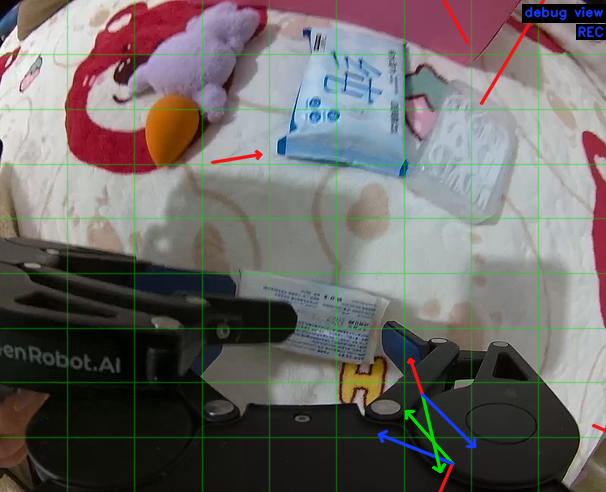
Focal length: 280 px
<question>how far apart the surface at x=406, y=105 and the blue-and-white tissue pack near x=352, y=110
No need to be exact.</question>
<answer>Going straight from the surface at x=406, y=105 to the blue-and-white tissue pack near x=352, y=110 covers 0.05 metres.</answer>
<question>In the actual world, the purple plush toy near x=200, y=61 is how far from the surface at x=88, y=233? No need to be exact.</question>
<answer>The purple plush toy near x=200, y=61 and the surface at x=88, y=233 sit about 0.16 metres from each other.</answer>
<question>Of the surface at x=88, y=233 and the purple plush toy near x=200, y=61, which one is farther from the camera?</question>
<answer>Seen from the camera, of the purple plush toy near x=200, y=61 and the surface at x=88, y=233 the further one is the surface at x=88, y=233.</answer>
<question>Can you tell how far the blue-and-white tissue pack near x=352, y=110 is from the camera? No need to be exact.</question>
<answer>Measured from the camera, the blue-and-white tissue pack near x=352, y=110 is 0.16 metres away.</answer>
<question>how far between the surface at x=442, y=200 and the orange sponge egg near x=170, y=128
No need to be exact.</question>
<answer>A string stretched from the surface at x=442, y=200 to the orange sponge egg near x=170, y=128 would measure 0.18 metres.</answer>
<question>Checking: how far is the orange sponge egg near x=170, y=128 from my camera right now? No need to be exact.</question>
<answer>In this image, the depth of the orange sponge egg near x=170, y=128 is roughly 0.15 metres.</answer>
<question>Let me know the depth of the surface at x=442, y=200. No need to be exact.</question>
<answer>The surface at x=442, y=200 has a depth from the camera of 0.17 metres.</answer>
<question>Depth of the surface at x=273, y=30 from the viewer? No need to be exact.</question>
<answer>From the lens, the surface at x=273, y=30 is about 0.17 metres away.</answer>
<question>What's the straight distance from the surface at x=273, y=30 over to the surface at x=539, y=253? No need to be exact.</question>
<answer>The estimated distance from the surface at x=539, y=253 to the surface at x=273, y=30 is 0.27 metres.</answer>
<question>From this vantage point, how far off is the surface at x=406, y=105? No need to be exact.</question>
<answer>Along the camera's viewing axis, the surface at x=406, y=105 is 0.17 metres out.</answer>
